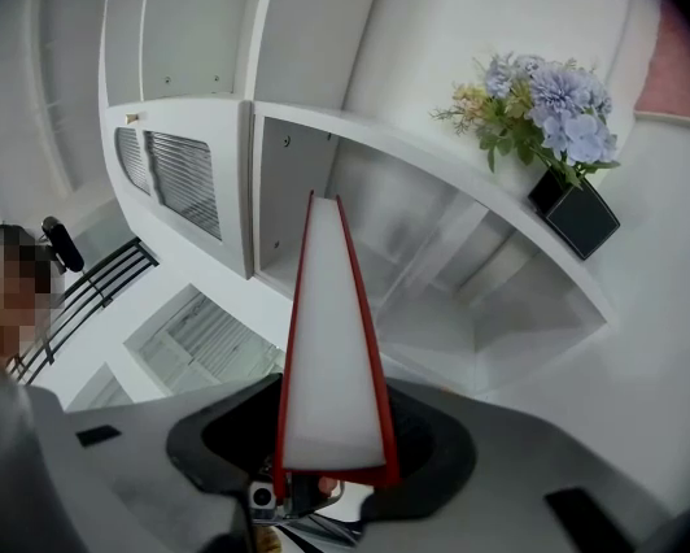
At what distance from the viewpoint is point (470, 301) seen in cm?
46.8

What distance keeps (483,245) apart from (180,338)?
233.5cm

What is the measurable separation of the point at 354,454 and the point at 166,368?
2.297 metres

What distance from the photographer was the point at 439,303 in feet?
1.440

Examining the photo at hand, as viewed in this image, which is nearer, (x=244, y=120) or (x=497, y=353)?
(x=244, y=120)

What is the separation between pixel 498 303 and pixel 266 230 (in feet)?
1.632

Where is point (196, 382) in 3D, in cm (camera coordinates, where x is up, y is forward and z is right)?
(-128.7, 180.0, -174.7)

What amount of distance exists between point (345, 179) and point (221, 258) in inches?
12.33

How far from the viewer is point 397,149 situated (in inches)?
5.80

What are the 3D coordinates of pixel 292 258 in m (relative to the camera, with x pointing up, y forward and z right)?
(0.035, 0.380, -0.104)

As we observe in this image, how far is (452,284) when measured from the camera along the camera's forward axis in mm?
468

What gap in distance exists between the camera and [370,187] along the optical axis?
1.314 ft

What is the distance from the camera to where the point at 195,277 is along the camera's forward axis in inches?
46.92

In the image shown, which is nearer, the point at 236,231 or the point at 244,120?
the point at 244,120

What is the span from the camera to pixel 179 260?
1.151 meters

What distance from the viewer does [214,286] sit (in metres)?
1.110

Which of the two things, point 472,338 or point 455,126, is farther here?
point 472,338

